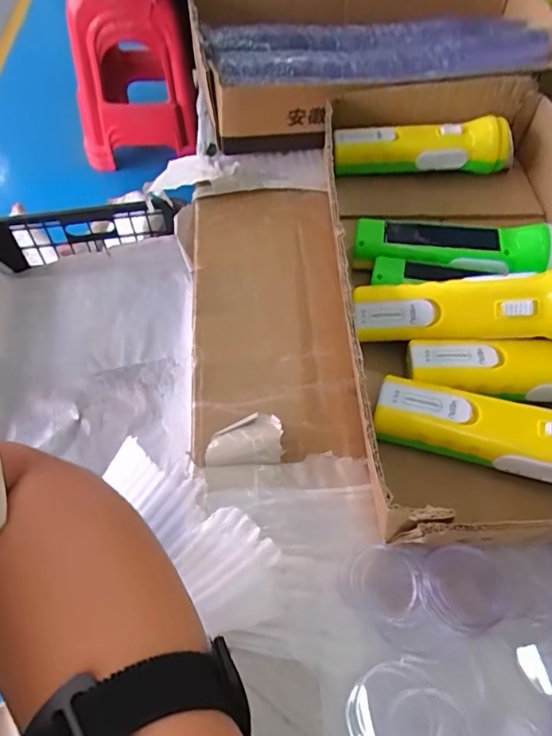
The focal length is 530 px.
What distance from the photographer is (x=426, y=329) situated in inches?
14.71

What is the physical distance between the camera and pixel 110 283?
1046 millimetres

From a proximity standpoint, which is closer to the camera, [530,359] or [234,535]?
[234,535]

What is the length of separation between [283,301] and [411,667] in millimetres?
279

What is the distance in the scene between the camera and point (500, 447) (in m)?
0.32

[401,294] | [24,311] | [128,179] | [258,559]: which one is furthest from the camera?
[128,179]

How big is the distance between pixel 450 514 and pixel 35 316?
944 mm

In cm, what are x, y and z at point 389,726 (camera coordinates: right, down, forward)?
(5.8, 18.3, 27.1)

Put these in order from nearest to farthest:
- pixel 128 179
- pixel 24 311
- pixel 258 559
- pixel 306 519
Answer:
pixel 258 559 → pixel 306 519 → pixel 24 311 → pixel 128 179

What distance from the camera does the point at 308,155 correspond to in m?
0.54

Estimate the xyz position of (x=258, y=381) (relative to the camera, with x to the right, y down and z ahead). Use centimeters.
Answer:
(-1.3, 1.0, 39.7)

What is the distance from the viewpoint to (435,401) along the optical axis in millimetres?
335

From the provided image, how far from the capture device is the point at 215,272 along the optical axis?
455 millimetres

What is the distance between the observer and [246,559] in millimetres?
299

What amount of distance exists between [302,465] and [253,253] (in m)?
0.20

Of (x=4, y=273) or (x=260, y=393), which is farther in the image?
(x=4, y=273)

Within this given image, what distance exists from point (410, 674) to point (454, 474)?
11.9cm

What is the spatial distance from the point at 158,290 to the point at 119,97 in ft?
2.62

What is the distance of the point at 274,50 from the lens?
1.804ft

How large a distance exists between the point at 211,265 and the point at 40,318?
0.68 metres

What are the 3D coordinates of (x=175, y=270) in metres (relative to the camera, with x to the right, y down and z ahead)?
(-0.192, -0.186, 1.011)

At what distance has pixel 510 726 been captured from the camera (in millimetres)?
271

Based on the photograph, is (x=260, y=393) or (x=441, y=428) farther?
(x=260, y=393)
